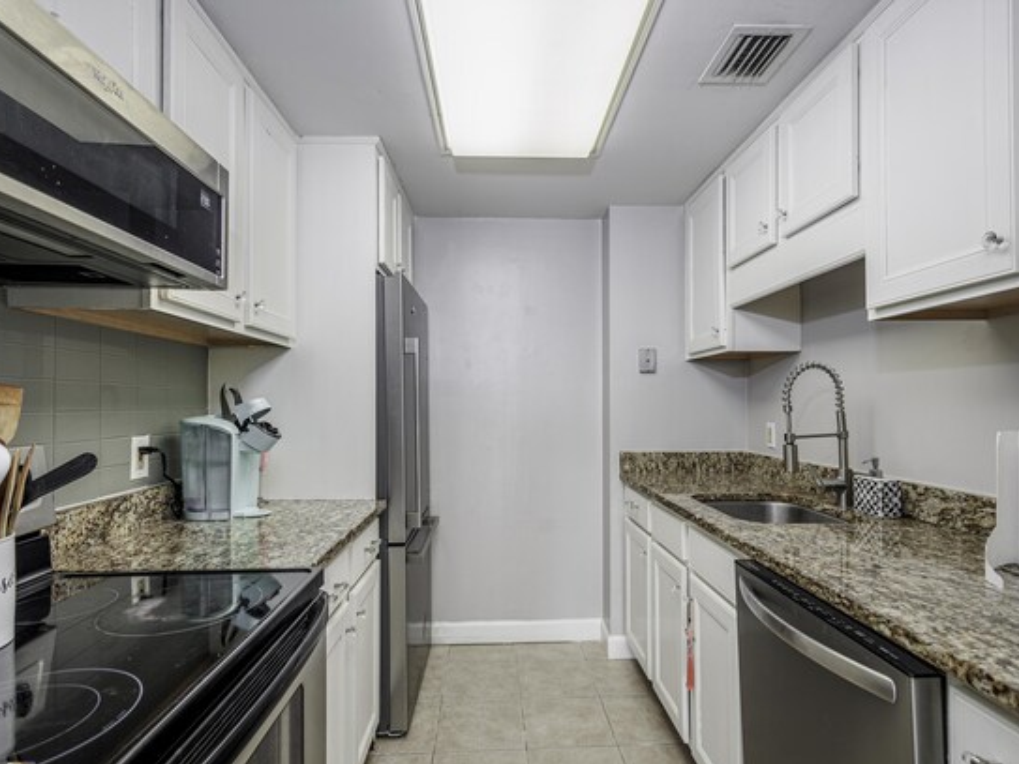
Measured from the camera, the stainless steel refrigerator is 7.4 feet away.
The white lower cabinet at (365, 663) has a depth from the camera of 6.6 feet.
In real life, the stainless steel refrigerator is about 5.0 feet long.
